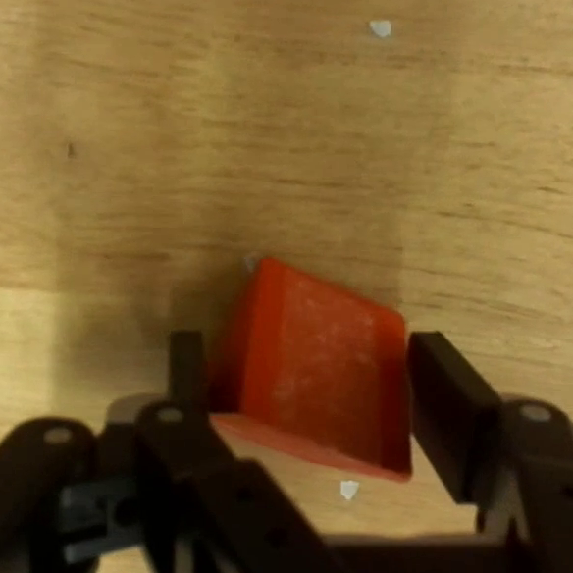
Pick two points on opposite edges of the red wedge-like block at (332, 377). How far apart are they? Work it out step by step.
Real span ≈ 4.5 cm
Endpoints: (224, 334), (409, 408)
Span in pixels = √((409 − 224)² + (408 − 334)²) = 199 px
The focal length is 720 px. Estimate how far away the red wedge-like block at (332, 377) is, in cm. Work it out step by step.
Distance = focal length × real span ÷ span in pixels = 720 × 4.5 ÷ 199 = 16.3 cm
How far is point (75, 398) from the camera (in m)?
0.180
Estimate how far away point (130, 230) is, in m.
0.166
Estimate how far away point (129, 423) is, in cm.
13.4
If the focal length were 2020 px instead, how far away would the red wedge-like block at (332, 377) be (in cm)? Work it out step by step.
Distance = focal length × real span ÷ span in pixels = 2020 × 4.5 ÷ 199 = 45.7 cm
